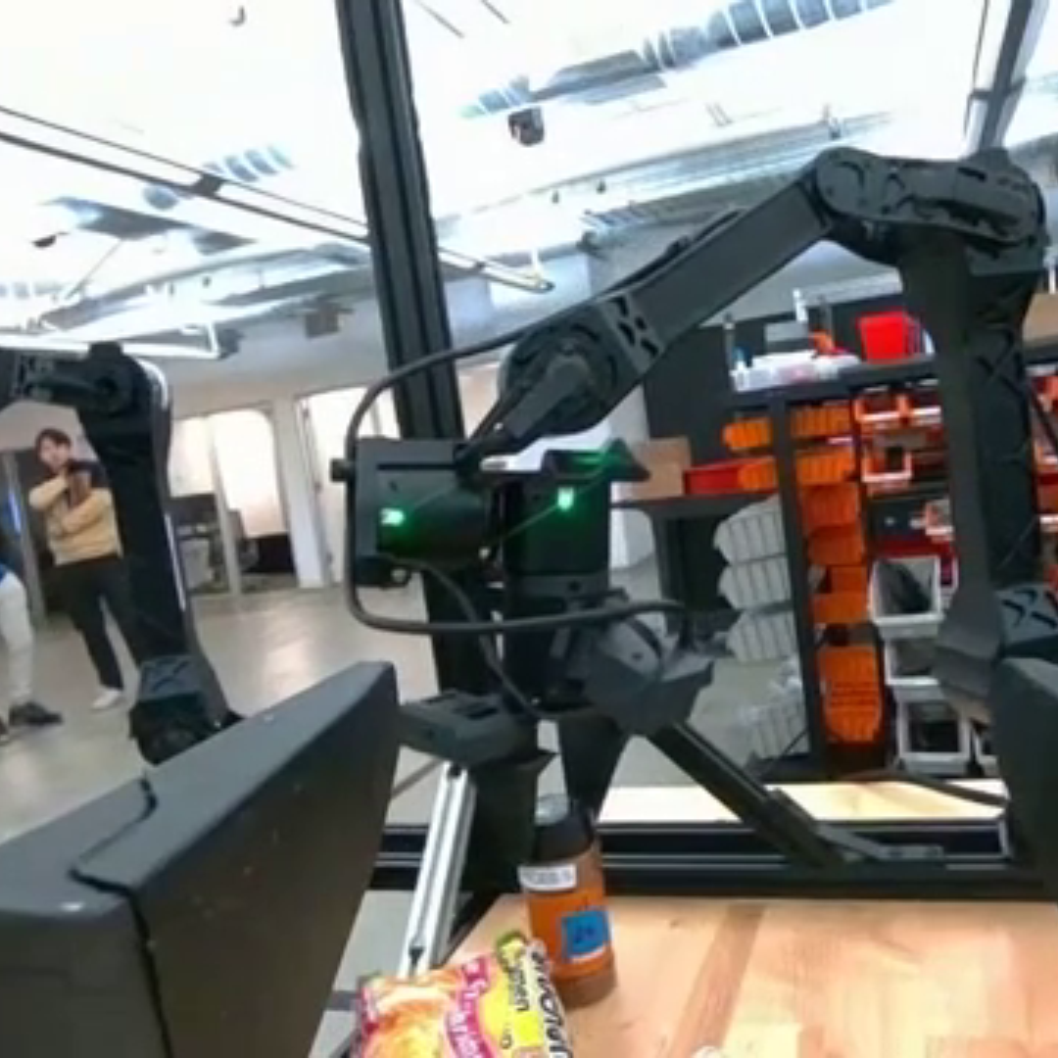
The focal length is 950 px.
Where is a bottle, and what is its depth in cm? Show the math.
Pixel: (559, 877)
Endpoints: (551, 794), (578, 1004)
Size in the image = sqrt((578 - 551)**2 + (1004 - 794)**2) = 212 px
Real size ~ 11.3 cm
Depth = focal length * real size / size in the image = 950 * 11.3 / 212 = 50.6 cm
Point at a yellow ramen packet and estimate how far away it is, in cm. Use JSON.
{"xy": [462, 1012], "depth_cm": 44.0}
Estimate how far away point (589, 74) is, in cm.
391.3
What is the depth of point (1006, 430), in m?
0.53
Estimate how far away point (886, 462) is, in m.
2.38
